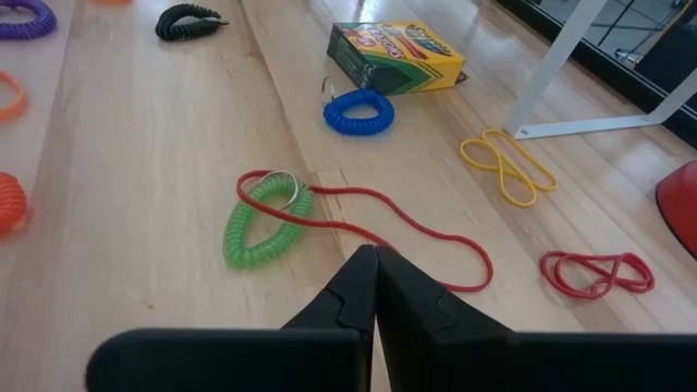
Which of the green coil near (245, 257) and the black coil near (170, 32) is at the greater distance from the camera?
black coil
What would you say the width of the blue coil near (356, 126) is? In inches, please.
2.1
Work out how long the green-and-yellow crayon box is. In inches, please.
4.4
